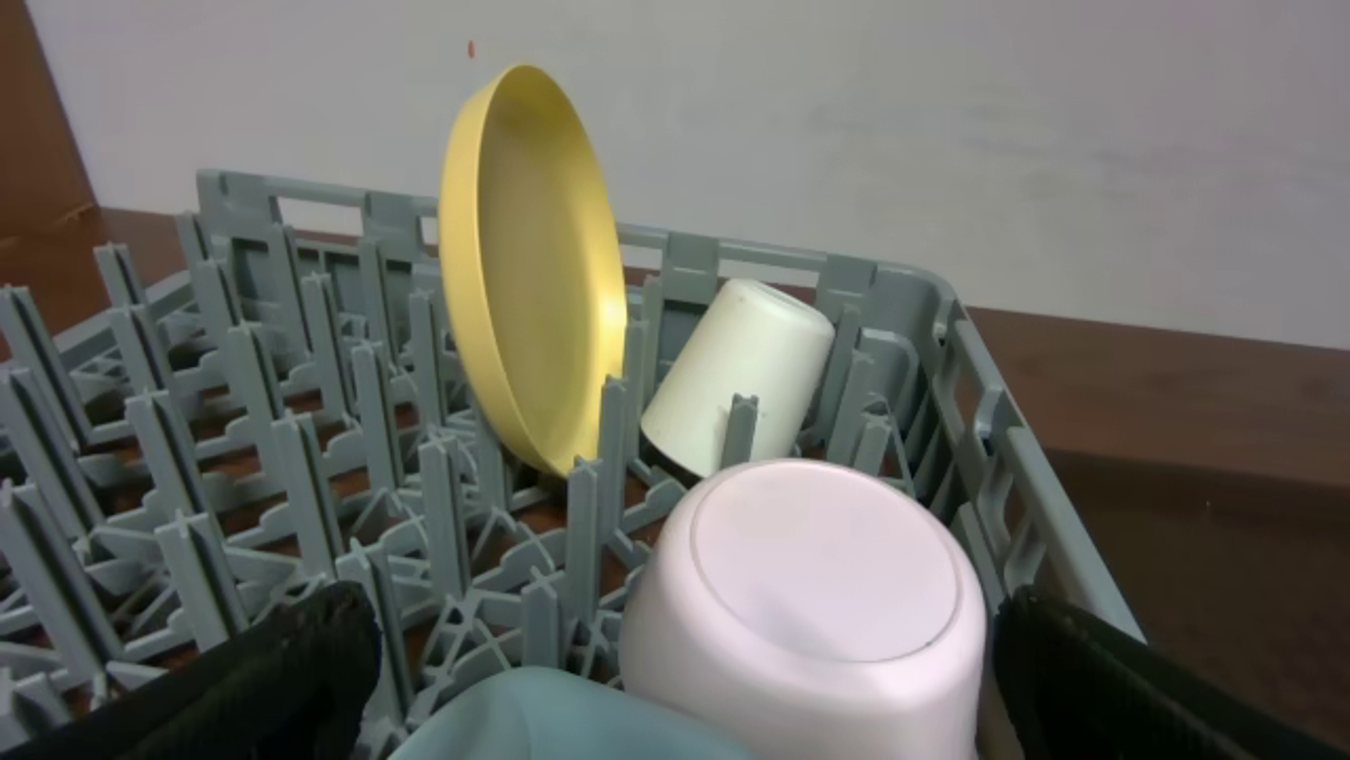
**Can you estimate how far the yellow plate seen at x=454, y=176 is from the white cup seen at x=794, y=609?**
17.9cm

